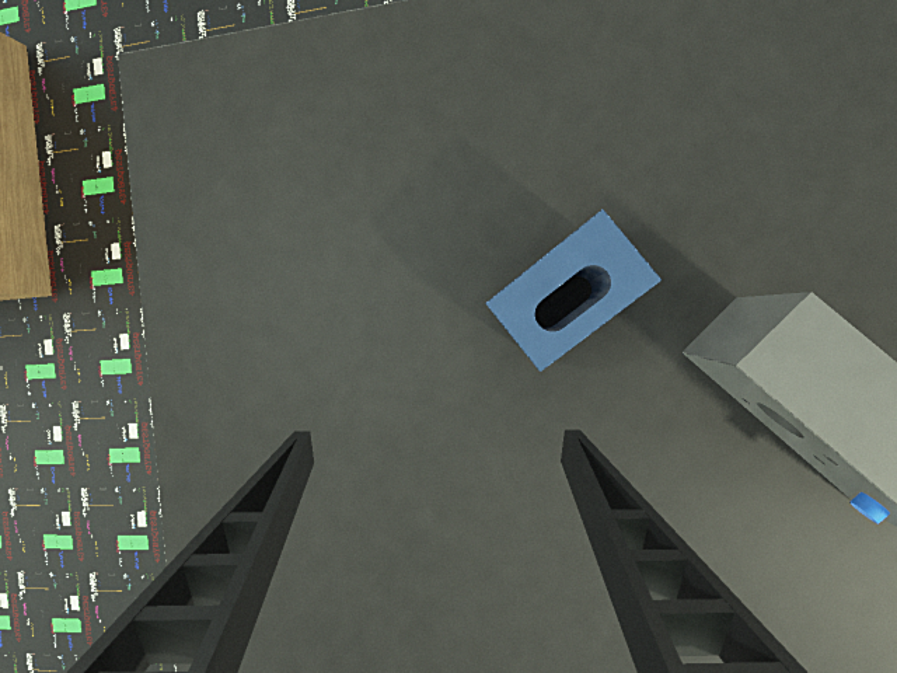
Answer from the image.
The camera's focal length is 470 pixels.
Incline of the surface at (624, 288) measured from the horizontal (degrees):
0
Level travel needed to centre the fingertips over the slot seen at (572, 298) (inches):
2
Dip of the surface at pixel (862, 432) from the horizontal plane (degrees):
0
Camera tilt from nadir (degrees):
10
